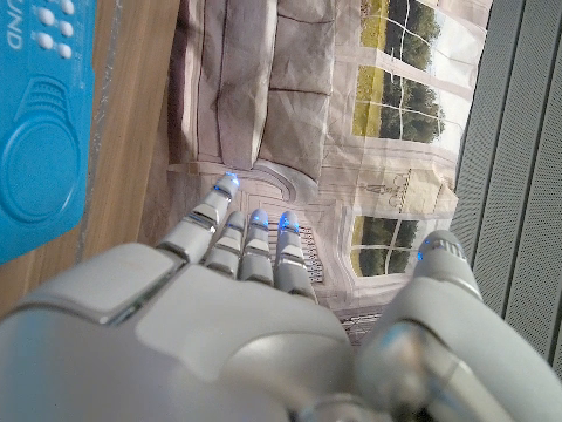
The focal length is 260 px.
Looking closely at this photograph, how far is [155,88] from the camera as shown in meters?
0.495

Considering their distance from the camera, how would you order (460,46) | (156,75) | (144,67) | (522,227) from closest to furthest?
1. (144,67)
2. (156,75)
3. (460,46)
4. (522,227)

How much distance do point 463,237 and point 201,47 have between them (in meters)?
1.504

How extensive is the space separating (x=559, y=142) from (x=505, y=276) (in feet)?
1.924

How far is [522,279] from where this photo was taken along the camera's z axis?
1148 mm

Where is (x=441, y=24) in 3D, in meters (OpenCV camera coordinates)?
(0.428, -0.456, 0.706)

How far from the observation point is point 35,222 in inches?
6.26

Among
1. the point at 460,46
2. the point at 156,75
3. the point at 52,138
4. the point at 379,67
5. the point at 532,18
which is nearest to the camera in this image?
the point at 52,138

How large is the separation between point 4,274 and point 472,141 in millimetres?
1852

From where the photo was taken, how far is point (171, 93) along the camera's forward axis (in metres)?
0.561

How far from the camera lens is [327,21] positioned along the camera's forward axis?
0.657 metres

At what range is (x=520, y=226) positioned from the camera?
1199 millimetres

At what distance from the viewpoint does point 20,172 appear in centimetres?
14.3

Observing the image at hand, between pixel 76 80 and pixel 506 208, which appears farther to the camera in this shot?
pixel 506 208

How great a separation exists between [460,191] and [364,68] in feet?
3.913

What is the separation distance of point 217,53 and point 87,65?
19.55 inches

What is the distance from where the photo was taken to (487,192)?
53.47 inches

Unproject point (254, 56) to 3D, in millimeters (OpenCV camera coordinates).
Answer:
(-62, -338, 639)

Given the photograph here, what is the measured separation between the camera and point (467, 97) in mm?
754

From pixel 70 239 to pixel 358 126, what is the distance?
0.583m

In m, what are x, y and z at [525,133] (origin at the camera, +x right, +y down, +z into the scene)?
(1.184, -0.346, 1.268)

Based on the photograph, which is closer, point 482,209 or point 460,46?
point 460,46

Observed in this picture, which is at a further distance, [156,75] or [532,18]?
[532,18]
